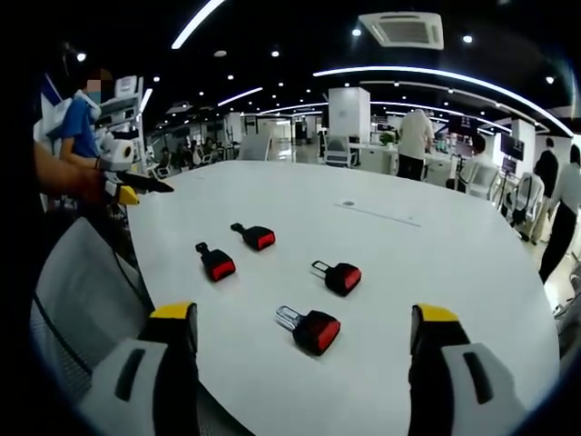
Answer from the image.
Depth reading at point <377, 308>? Approximately 25.3 cm.
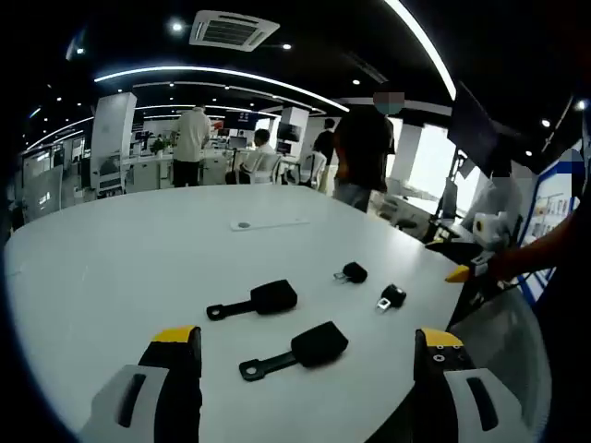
Depth reading at point <445, 137>? Approximately 314.1 cm.
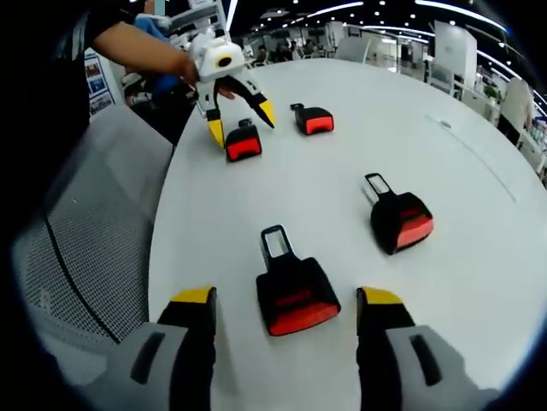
Depth reading at point <297, 140>? Approximately 25.9 cm.
